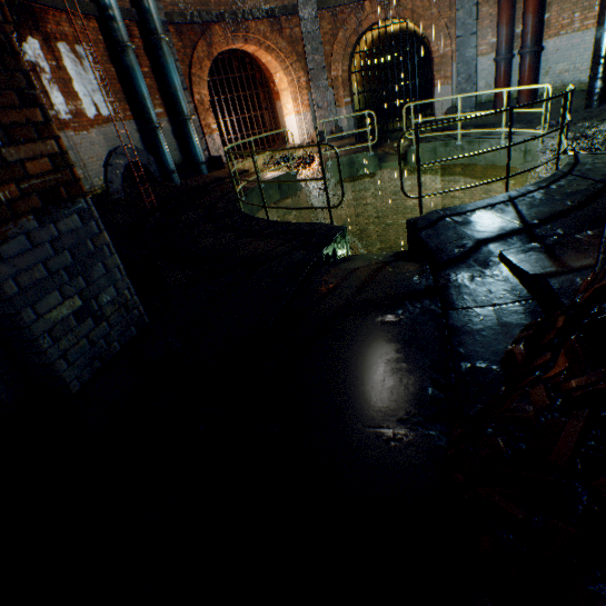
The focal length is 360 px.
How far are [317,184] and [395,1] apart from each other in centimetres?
712

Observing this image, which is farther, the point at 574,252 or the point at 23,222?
the point at 574,252

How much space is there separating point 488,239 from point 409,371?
7.40 feet

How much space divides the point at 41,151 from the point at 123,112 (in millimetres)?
9562

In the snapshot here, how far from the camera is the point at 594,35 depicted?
29.9ft

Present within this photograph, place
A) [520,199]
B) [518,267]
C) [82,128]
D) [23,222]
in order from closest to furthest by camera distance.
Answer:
[23,222] < [518,267] < [520,199] < [82,128]

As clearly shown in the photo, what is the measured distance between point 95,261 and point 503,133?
10.4 metres

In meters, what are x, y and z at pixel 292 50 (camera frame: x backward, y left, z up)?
(-12.93, 0.33, 9.46)

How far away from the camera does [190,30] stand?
37.2 feet

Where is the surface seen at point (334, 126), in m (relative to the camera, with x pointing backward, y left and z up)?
(-14.18, -1.33, 7.24)

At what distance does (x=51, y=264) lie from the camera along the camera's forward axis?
91.8 inches

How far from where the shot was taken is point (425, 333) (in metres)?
3.14

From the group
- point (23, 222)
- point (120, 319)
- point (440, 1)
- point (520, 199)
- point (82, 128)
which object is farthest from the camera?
point (440, 1)

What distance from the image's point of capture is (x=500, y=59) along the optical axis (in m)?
10.8

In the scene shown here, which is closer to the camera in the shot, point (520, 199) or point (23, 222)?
point (23, 222)

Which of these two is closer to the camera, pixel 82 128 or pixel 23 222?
pixel 23 222

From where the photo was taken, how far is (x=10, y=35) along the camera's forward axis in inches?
84.0

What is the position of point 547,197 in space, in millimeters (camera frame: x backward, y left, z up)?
(-4827, -3524, 1512)

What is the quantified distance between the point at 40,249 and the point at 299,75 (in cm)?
1386

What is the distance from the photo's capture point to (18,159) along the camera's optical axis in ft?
7.08

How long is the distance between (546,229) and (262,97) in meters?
16.4

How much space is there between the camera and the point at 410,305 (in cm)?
356

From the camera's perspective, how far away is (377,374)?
282 cm
